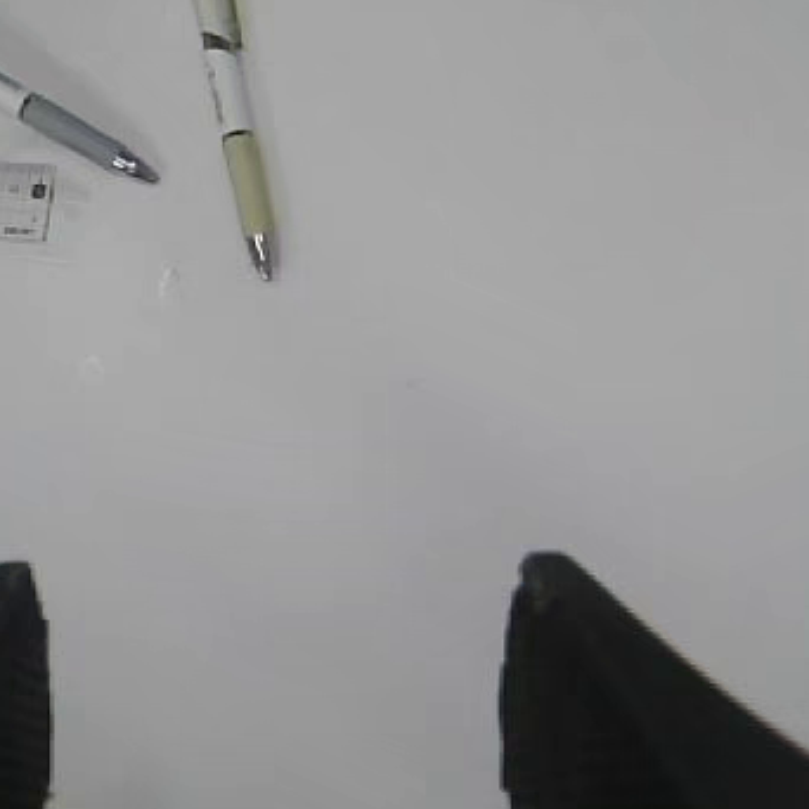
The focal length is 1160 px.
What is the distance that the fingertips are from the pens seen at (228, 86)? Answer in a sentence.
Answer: The pens seen at (228, 86) sits 33 centimetres from the gripper's fingertips.
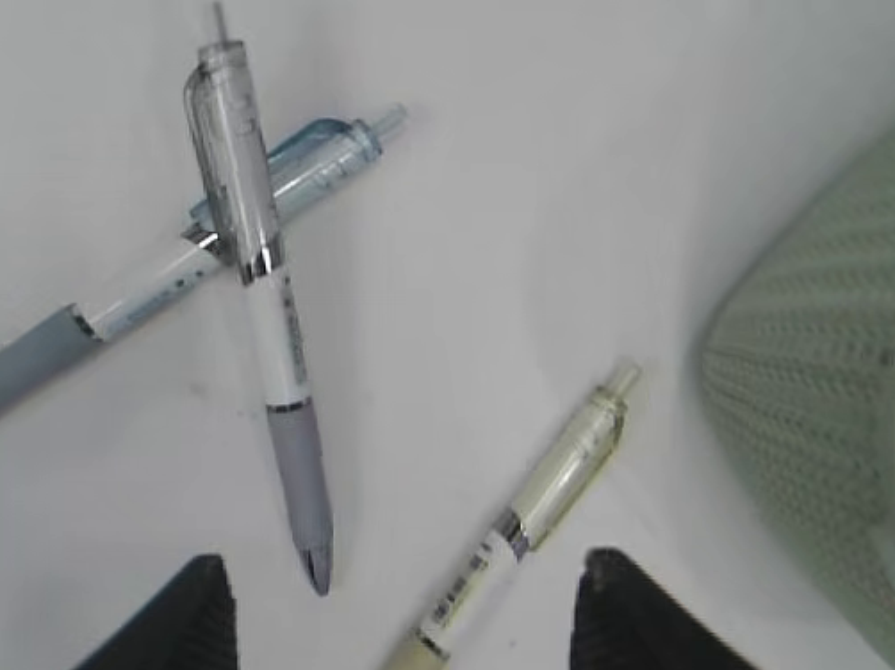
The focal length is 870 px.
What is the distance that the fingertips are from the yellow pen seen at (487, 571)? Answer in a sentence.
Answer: The yellow pen seen at (487, 571) sits 13 centimetres from the gripper's fingertips.
